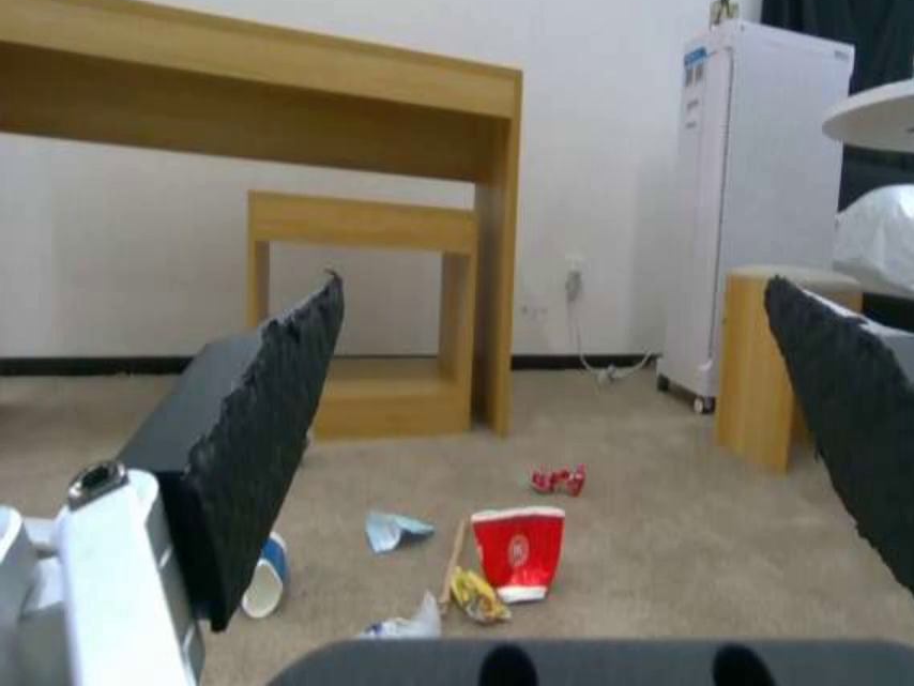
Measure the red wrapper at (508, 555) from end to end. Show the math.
Real size ≈ 13.8 cm
Opposite edges: (480, 558), (560, 551)
Size in the image = sqrt((560 - 480)^2 + (558 - 551)^2) = 80 px
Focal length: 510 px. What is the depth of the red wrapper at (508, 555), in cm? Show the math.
Depth = focal length * real size / size in the image = 510 * 13.8 / 80 = 88.0 cm
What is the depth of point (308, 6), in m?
1.840
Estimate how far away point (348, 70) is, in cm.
128.4
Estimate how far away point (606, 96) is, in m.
2.236
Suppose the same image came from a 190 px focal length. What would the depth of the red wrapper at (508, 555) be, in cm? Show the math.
Depth = focal length * real size / size in the image = 190 * 13.8 / 80 = 32.8 cm
